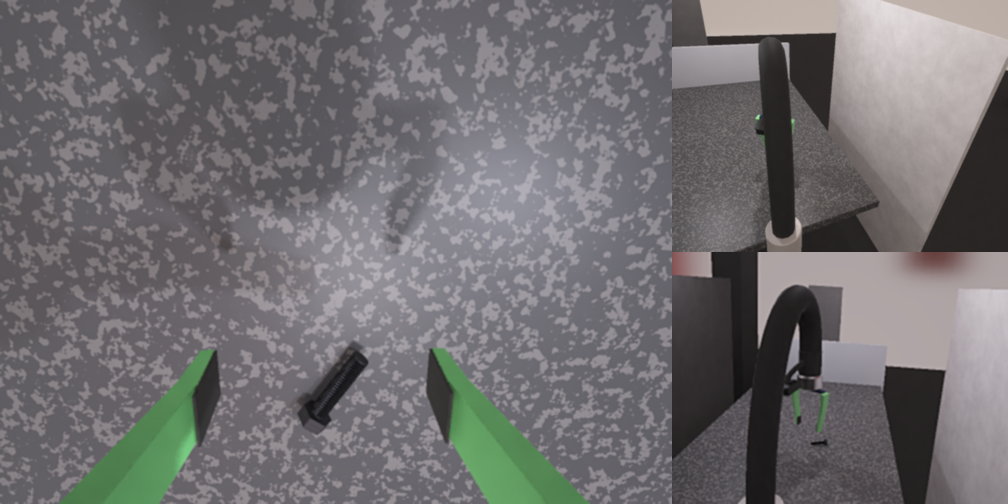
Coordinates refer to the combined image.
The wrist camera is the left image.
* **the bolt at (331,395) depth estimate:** 21.2 centimeters.
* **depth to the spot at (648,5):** 17.2 centimeters.
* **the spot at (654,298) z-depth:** 21.1 centimeters.
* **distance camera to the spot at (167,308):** 21.0 centimeters.
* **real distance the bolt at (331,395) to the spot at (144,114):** 16.1 centimeters.
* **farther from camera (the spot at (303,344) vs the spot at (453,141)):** The spot at (303,344).
